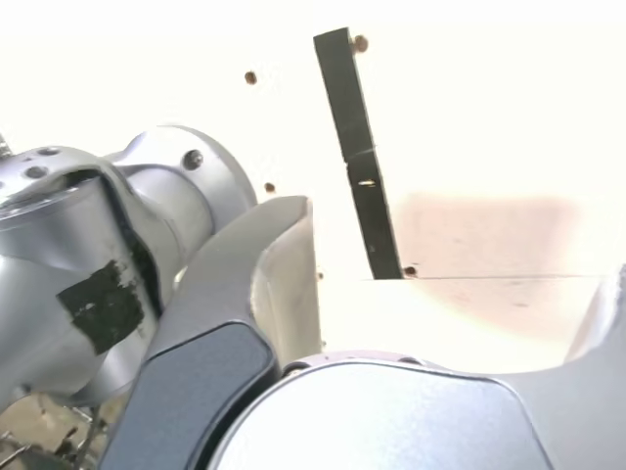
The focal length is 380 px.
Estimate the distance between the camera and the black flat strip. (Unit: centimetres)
19.1 cm
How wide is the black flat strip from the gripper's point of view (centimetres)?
1.8 cm
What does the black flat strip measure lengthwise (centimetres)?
14.8 cm
